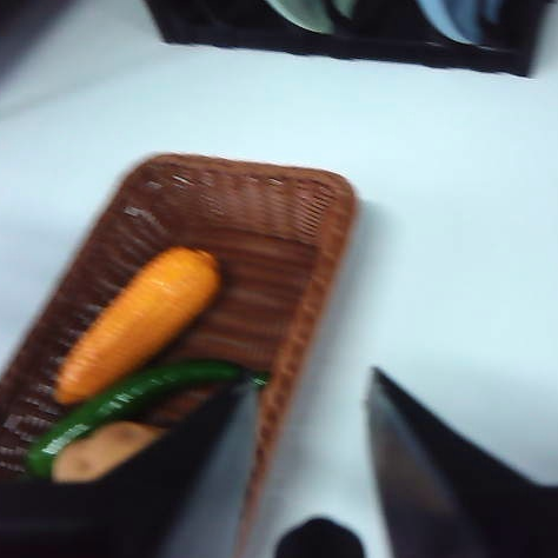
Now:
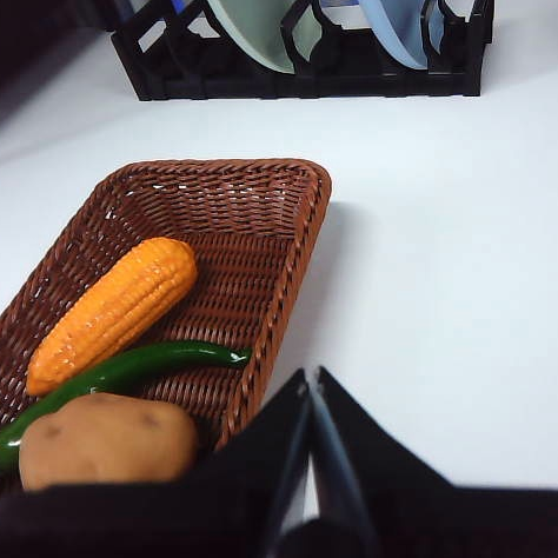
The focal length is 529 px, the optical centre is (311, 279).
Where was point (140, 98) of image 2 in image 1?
[164, 39]
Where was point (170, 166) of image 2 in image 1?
[195, 162]
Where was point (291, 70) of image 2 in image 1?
[327, 28]
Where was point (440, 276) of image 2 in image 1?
[463, 303]
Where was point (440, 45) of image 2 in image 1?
[495, 8]
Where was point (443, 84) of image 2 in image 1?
[491, 58]
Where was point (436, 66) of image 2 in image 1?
[485, 39]
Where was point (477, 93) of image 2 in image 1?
[529, 73]
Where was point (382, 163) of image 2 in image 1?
[415, 154]
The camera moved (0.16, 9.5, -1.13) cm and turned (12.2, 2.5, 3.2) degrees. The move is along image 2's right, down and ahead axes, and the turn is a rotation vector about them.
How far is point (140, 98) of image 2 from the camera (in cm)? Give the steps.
Same point in image 1: (164, 39)
Lens distortion: small
With the camera's turn undone = (164, 39) rotated by (-12.2, -2.5, -3.2) degrees = (140, 171)
Parallax in y = 171 - 98 = 73 px
Pixels from centre = 171 - 279 = -108 px
Depth = (focal length × move down - pixels from centre × move ahead) / parallax = (529 × 9.5 - (-108) × (-1.13)) / 73 = (5025.5 - 122.04) / 73 = 4903.46 / 73 = 67.2 cm
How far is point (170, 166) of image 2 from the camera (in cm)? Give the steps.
Same point in image 1: (195, 162)
Lens distortion: small
With the camera's turn undone = (195, 162) rotated by (-12.2, -2.5, -3.2) degrees = (170, 283)
Parallax in y = 283 - 166 = 117 px
Pixels from centre = 283 - 279 = 4 px
Depth = (focal length × move down - pixels from centre × move ahead) / parallax = (529 × 9.5 - 4 × (-1.13)) / 117 = (5025.5 - (-4.52)) / 117 = 5030.02 / 117 = 43.0 cm
